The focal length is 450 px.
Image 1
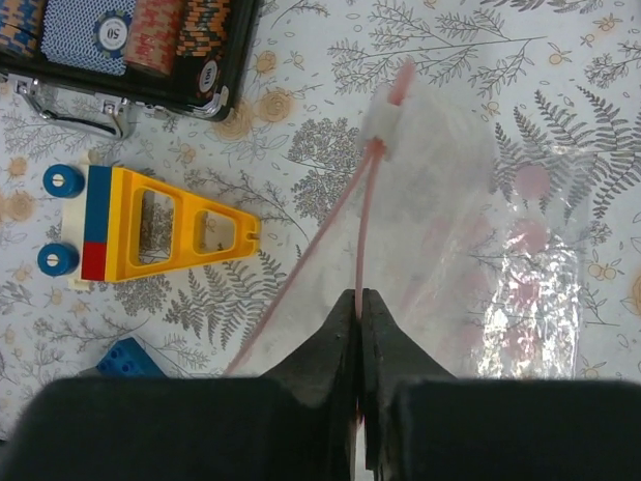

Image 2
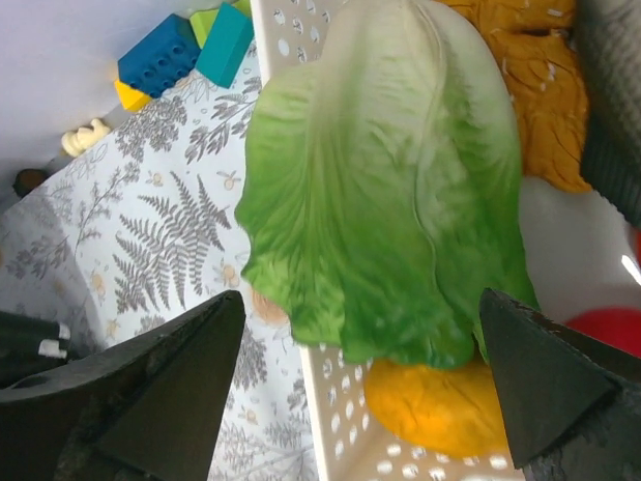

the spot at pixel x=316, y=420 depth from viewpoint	0.22 m
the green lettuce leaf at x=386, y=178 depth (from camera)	0.17 m
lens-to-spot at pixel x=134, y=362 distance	0.09 m
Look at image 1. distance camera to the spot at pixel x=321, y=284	0.37 m
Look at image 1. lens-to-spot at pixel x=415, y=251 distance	0.35 m
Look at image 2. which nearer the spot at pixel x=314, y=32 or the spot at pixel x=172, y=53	the spot at pixel x=314, y=32
